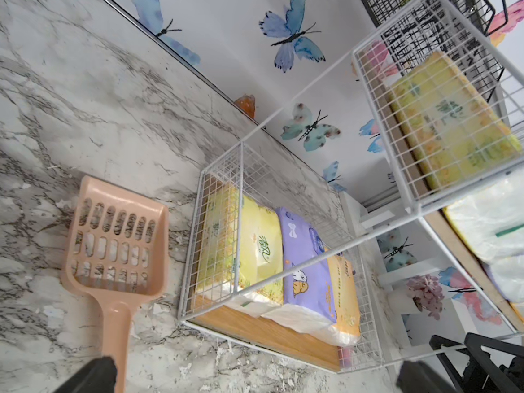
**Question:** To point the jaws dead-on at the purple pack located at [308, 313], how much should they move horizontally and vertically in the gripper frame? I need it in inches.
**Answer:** Shift 2.4 inches right and 7.2 inches down.

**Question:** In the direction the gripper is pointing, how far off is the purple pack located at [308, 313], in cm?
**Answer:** It's 20.3 centimetres.

